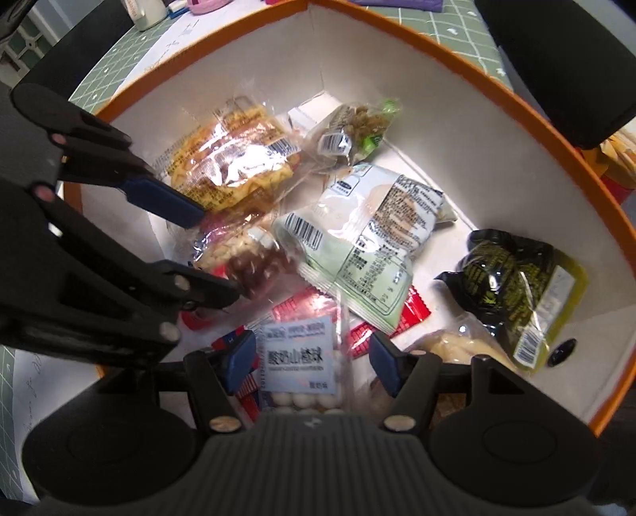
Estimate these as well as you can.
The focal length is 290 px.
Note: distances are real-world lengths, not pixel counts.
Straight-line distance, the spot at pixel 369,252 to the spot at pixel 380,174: 0.05m.
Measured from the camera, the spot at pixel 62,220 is 0.07m away.
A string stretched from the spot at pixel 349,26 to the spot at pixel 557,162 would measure 0.15m.
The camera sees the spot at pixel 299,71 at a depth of 0.22m.
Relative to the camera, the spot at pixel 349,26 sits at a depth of 0.15m.
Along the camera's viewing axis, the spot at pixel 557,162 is 0.10m out.
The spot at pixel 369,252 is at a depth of 0.16m.
